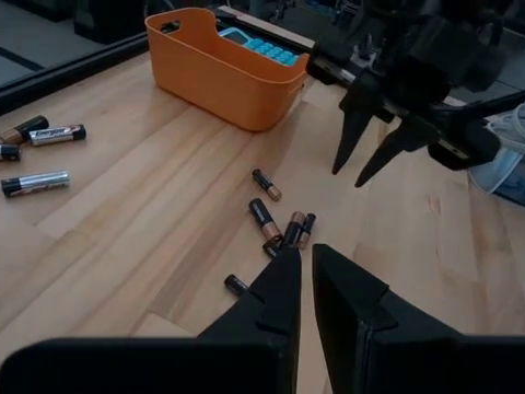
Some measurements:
Q: Turn this picture through a full turn: is the battery seen at [18, 186] then on the left or right of it?
A: Left.
Q: Measuring sideways from the battery seen at [18, 186], which edge of the frame, right or left, could a ruler reach only in the longest distance?
A: Right.
